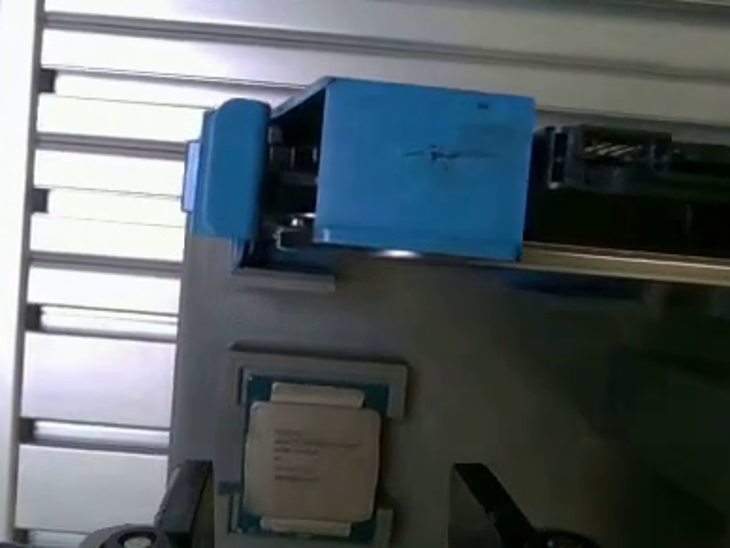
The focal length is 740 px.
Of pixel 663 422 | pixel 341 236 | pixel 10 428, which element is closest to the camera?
pixel 341 236

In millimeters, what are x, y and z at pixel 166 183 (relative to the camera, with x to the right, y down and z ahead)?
(-66, -30, 242)

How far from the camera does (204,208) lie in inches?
3.24

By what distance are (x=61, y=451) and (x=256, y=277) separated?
0.337 feet

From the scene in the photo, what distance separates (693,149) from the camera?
4.01 inches

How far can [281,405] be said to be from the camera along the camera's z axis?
231 millimetres

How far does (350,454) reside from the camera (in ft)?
0.768

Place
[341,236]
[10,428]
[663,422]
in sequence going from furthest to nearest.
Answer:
[10,428] → [663,422] → [341,236]

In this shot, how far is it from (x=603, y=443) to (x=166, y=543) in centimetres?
19.1

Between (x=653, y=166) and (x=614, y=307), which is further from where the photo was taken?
(x=614, y=307)

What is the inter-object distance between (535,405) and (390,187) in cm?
18.2

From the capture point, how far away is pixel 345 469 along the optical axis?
234 millimetres

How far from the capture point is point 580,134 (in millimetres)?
99

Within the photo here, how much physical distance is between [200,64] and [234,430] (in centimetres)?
12.1

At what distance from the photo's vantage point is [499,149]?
92mm

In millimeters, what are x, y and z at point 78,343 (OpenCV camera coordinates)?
(-97, 24, 241)

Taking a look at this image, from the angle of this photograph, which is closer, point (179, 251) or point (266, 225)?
point (266, 225)

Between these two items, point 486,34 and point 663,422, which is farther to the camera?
point 486,34

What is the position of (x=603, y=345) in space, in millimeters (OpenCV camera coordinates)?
(78, 24, 256)

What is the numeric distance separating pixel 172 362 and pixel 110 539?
0.147 m

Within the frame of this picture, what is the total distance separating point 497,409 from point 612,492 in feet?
0.160

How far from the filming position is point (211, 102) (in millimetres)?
243

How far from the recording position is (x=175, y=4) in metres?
0.239
